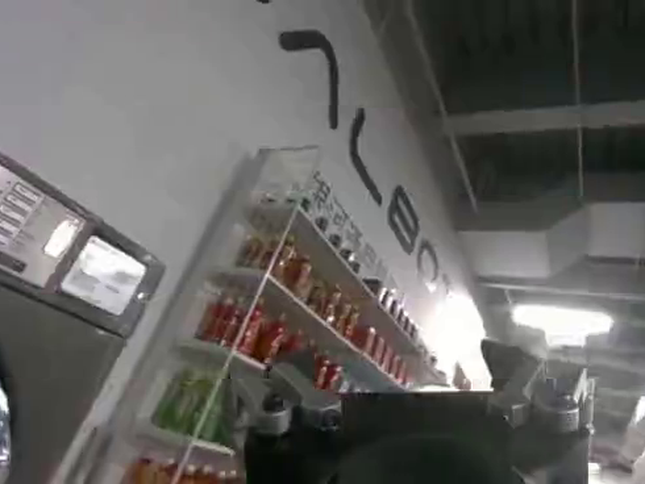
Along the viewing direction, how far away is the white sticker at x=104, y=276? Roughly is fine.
64 cm
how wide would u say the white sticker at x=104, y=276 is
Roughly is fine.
10 cm
